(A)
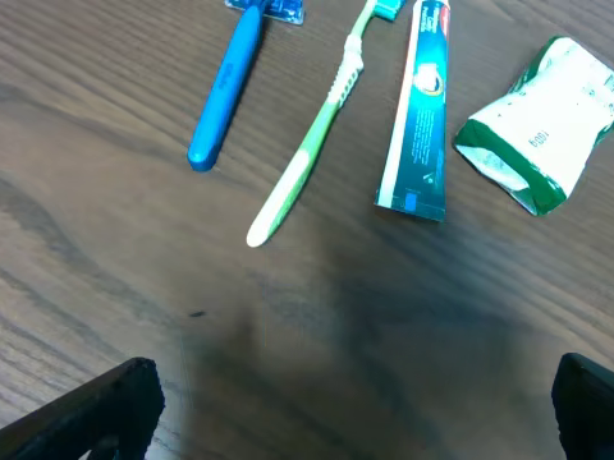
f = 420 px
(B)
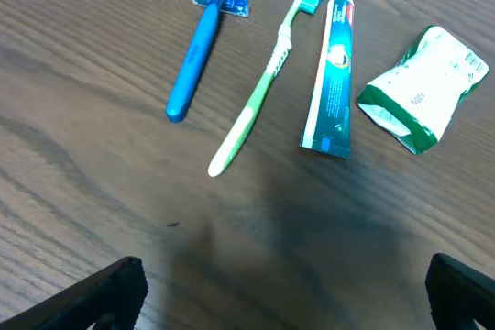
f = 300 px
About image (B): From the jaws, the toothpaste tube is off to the right as seen in the photo.
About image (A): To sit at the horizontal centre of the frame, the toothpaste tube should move left.
